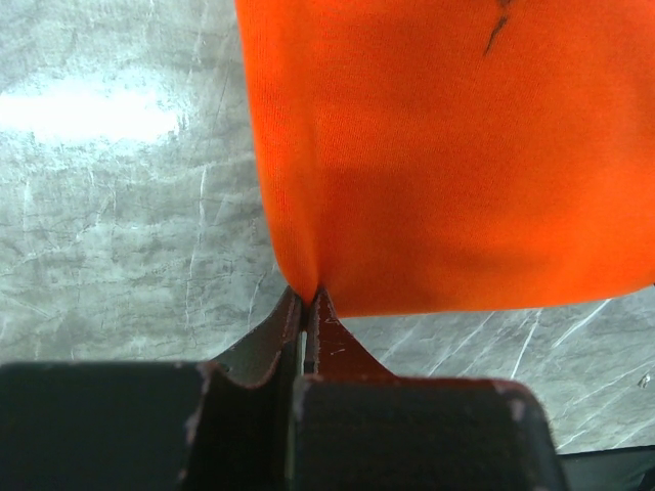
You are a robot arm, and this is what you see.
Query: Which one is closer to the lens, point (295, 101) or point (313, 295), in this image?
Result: Point (295, 101).
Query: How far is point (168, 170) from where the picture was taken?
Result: 11.9 centimeters.
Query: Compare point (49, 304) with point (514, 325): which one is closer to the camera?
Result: Point (49, 304).
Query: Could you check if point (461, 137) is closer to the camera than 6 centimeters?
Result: No.
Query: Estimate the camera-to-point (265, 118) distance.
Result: 11.1 centimeters.
